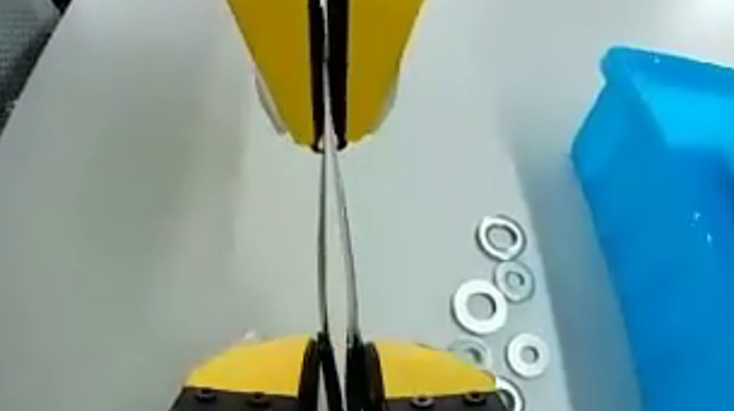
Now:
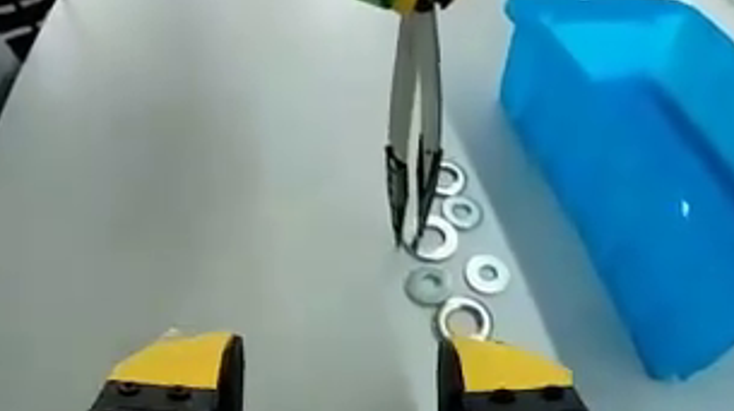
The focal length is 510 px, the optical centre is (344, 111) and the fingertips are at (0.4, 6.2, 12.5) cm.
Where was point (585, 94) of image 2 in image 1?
[659, 162]
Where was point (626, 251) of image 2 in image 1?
[665, 354]
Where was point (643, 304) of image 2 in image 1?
out of view
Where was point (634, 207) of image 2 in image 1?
[681, 306]
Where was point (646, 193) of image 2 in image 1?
[695, 291]
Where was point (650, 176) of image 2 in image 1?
[703, 272]
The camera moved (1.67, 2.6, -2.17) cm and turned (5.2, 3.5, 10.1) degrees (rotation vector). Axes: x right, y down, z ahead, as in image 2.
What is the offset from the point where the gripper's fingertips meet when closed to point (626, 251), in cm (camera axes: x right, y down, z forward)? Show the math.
In image 1: (665, 354)
Lens distortion: too large to triangulate
Estimated depth: about 14.5 cm
Right of the camera: about 9.3 cm
Down from the camera: about 4.6 cm
From the fingertips = (right, down, depth) - fingertips = (9.3, 4.6, 14.5) - (0.4, 6.2, 12.5) = (8.9, -1.6, 2.0) cm
Between the fingers? no
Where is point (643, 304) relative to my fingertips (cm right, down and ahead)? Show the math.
In image 1: out of view, so can't triangulate
Estimated depth: about 13.5 cm
Right of the camera: about 9.6 cm
Down from the camera: about 6.2 cm
From the fingertips = (right, down, depth) - fingertips = (9.6, 6.2, 13.5) - (0.4, 6.2, 12.5) = (9.2, 0.0, 1.0) cm
Between the fingers? no
